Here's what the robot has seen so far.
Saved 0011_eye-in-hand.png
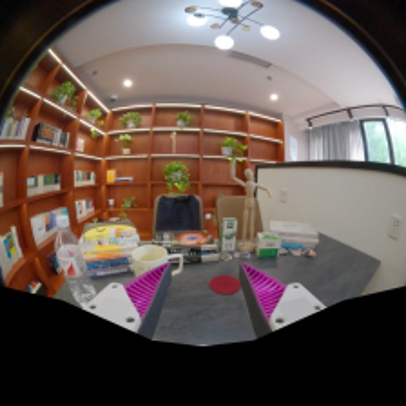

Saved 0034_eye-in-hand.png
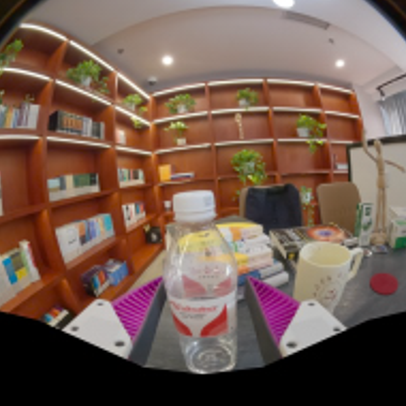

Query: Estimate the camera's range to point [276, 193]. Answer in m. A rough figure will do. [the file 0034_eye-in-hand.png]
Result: 1.0 m
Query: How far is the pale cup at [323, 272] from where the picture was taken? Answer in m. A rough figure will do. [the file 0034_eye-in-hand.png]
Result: 0.2 m
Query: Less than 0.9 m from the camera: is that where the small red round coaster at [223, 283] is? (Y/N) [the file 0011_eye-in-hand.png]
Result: Y
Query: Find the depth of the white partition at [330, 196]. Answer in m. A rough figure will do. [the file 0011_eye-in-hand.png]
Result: 0.7 m
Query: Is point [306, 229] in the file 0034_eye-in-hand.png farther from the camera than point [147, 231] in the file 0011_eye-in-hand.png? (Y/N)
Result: N
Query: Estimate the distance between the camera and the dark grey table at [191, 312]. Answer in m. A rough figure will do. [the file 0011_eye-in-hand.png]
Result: 0.3 m
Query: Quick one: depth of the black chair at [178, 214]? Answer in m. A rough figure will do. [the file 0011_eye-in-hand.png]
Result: 1.2 m
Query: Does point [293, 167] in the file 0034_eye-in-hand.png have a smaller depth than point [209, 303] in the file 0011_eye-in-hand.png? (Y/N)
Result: N
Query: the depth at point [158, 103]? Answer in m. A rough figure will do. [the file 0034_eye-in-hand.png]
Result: 2.5 m
